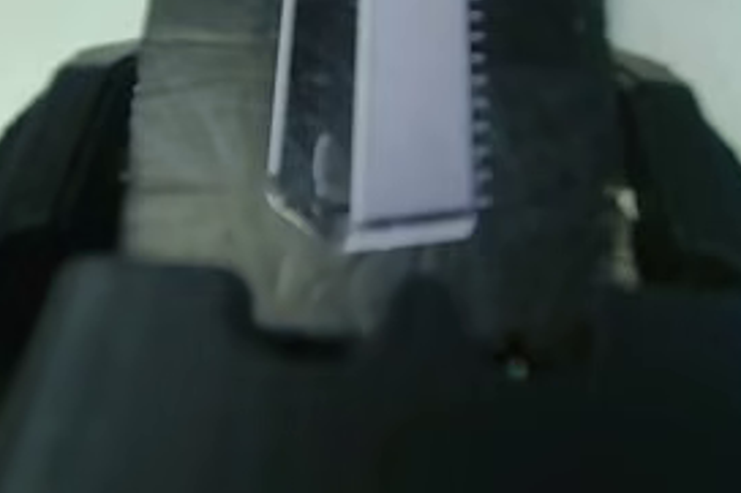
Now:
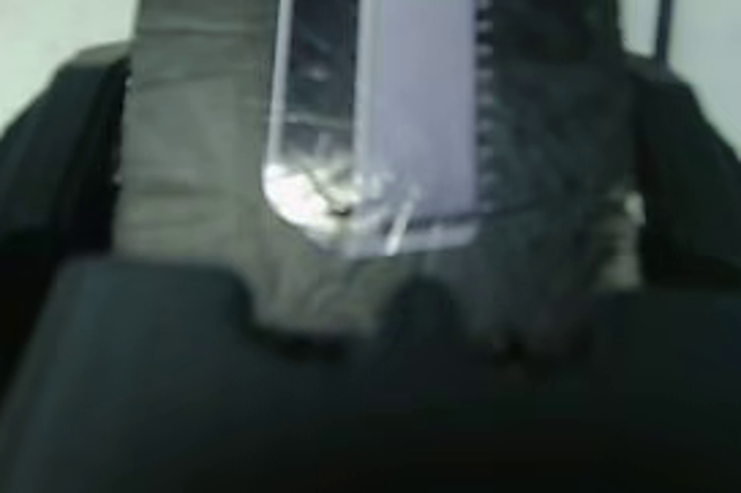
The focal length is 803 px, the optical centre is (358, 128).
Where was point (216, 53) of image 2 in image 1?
moved
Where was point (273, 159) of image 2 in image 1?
moved
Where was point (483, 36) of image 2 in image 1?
moved
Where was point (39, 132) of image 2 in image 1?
on the gripper
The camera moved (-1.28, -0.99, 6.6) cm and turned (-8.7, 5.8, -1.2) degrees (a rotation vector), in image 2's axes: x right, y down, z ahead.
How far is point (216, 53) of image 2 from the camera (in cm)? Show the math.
In image 1: it moved, so can't triangulate
Depth ≈ 8.6 cm
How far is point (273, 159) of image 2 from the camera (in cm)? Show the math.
In image 1: it moved, so can't triangulate
Depth ≈ 8.2 cm
